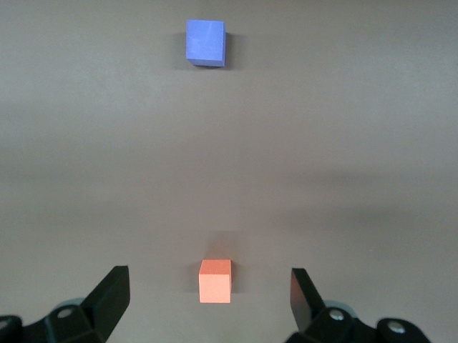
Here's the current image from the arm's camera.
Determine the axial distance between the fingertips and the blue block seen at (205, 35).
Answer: 31.1 cm
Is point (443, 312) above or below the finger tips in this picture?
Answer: Below
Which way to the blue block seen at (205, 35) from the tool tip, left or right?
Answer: Left
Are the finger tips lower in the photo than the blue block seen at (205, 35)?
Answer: Yes
